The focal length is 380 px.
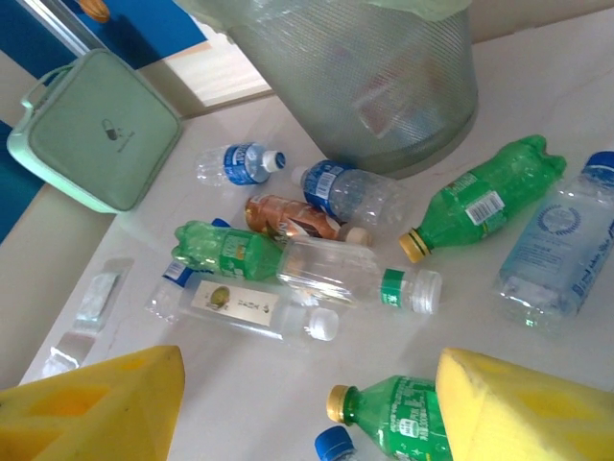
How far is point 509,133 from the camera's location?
426 mm

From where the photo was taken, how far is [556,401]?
0.07 metres

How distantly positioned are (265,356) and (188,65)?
0.63 m

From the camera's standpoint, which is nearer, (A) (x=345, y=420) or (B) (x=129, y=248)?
(A) (x=345, y=420)

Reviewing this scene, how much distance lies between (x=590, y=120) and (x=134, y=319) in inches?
25.20

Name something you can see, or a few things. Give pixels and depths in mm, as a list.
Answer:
- green bottle (398, 418): 273 mm
- bin (385, 77): 347 mm

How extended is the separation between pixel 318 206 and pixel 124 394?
1.302 feet

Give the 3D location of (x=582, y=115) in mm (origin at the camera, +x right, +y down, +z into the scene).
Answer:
(292, -121, 393)

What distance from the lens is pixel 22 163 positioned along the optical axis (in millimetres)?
645

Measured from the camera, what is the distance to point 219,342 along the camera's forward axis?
47.3 centimetres

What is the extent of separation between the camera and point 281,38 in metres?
0.32

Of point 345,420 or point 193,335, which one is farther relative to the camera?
point 193,335

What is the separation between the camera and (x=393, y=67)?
342 mm

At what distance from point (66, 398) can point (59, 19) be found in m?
0.89

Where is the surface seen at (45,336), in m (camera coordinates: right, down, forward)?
(-0.508, 0.207, 0.731)

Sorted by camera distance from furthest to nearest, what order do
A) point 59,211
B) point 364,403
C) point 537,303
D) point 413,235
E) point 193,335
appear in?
point 59,211
point 193,335
point 413,235
point 364,403
point 537,303

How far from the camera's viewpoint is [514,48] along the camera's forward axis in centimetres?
48.9

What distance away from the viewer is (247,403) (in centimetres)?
40.8
